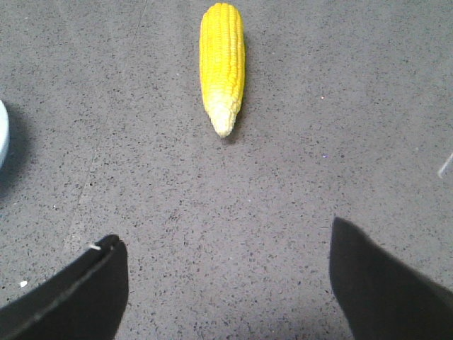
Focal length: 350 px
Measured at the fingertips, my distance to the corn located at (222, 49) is 0.28 metres.
